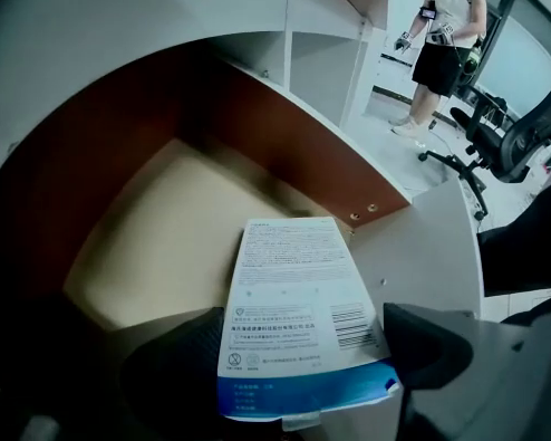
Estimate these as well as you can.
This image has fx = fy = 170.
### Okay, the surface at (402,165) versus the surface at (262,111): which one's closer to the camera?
the surface at (262,111)

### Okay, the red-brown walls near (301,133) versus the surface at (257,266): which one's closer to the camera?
the surface at (257,266)

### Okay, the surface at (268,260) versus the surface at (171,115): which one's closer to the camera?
the surface at (268,260)

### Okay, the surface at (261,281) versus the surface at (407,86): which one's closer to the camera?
the surface at (261,281)

